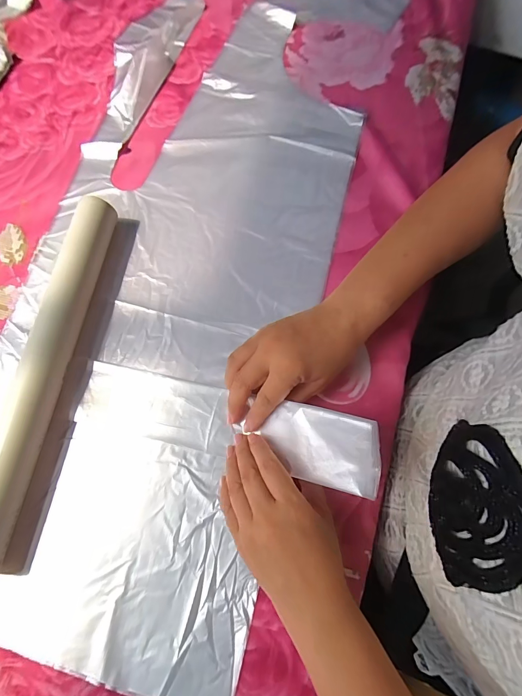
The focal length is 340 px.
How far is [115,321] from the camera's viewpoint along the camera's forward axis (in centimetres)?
33.5

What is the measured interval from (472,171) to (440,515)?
276 mm

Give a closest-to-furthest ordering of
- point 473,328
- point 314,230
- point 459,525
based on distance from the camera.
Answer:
point 459,525, point 314,230, point 473,328

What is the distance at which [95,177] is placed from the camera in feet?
1.265

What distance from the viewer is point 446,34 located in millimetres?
463

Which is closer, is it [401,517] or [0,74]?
[401,517]

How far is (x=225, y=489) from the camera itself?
27.5 centimetres

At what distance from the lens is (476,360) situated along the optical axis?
0.280m

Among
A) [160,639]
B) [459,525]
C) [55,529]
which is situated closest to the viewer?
[459,525]

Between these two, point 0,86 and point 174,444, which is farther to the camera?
point 0,86

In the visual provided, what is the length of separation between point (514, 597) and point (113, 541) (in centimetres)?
27.8

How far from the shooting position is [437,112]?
427mm

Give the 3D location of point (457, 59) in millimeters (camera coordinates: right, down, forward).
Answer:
(228, -339, 454)

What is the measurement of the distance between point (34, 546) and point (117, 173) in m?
0.394

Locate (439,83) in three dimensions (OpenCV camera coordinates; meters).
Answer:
(0.203, -0.303, 0.440)

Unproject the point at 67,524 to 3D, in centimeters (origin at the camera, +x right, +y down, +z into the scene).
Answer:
(-17.3, 15.7, 27.4)

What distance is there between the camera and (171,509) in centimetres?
28.1

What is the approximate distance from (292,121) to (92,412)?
0.387 m

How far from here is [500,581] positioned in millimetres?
193

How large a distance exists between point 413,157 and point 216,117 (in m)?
0.226

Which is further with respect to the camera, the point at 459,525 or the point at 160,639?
the point at 160,639

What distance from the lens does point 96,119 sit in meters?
0.411

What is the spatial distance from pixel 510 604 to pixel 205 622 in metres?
0.210
